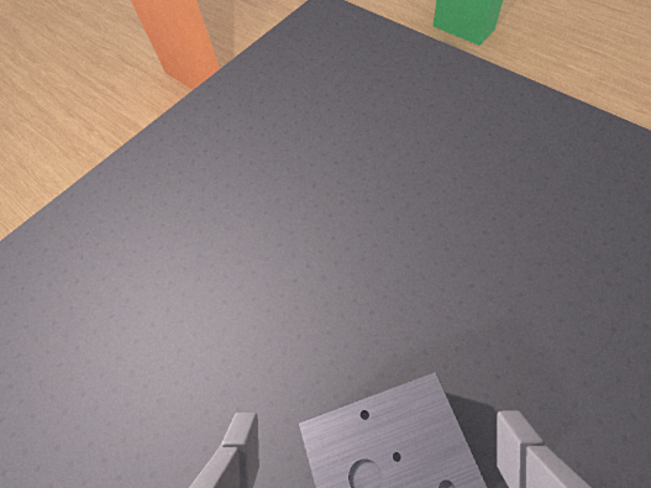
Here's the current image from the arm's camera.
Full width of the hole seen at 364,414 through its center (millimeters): 7mm
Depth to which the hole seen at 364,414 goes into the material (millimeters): 9mm
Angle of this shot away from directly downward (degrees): 28 degrees
